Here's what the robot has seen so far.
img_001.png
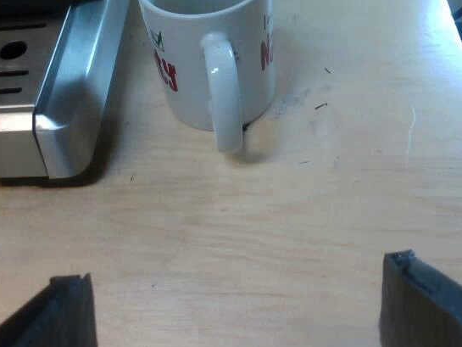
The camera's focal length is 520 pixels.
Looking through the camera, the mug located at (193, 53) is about 308 millimeters away.
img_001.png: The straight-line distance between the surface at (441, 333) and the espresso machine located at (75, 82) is 293 millimeters.
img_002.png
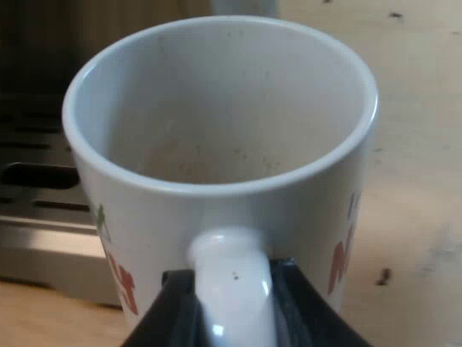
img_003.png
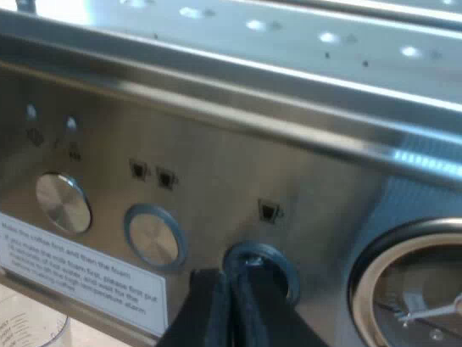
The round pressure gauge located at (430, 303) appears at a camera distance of 108 millimeters.
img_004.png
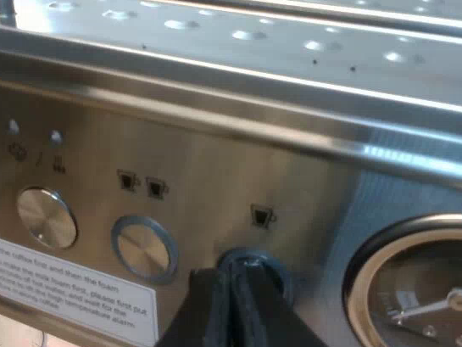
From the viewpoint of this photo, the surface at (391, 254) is 109 millimeters away.
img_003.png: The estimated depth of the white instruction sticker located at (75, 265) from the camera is 155 millimeters.
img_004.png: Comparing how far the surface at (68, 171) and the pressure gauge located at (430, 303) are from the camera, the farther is the surface at (68, 171).
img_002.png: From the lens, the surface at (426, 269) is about 308 millimeters away.
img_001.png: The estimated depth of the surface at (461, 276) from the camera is 285 millimeters.
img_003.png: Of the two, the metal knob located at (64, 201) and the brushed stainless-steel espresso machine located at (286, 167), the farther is the metal knob.
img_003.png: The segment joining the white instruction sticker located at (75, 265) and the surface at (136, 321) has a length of 25 millimeters.
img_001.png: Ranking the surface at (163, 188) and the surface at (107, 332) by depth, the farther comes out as the surface at (163, 188).
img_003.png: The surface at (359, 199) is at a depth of 105 millimeters.
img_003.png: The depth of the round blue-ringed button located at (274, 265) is 121 millimeters.
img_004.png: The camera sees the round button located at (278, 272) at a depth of 122 millimeters.
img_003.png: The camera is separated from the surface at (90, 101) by 124 millimeters.
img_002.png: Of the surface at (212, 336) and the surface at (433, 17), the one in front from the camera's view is the surface at (212, 336).
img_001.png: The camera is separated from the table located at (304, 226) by 312 millimeters.
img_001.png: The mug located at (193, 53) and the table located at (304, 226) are 123 millimeters apart.
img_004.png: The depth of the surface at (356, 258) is 113 millimeters.
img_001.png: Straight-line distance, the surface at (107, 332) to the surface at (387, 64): 272 millimeters.
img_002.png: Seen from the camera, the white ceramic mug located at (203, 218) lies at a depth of 118 millimeters.
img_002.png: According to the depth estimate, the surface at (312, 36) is 162 millimeters from the camera.
